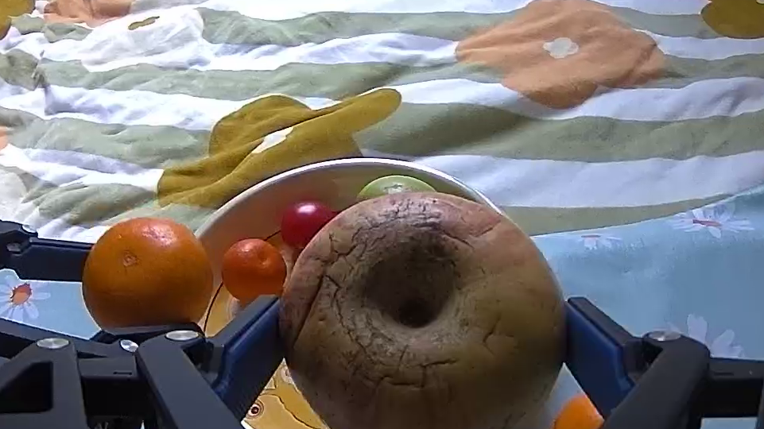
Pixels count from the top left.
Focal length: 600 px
> Could you figure out which of the wrinkled brown apple and the striped flowered bedspread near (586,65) is farther away?
A: the striped flowered bedspread
B: the wrinkled brown apple
A: the striped flowered bedspread
> Please work out how wide the wrinkled brown apple is.
A: 1.1 in
B: 2.3 in
B: 2.3 in
> Please estimate how far the striped flowered bedspread near (586,65) lies from the wrinkled brown apple near (418,309).
A: 27.5 in
B: 13.7 in
A: 27.5 in
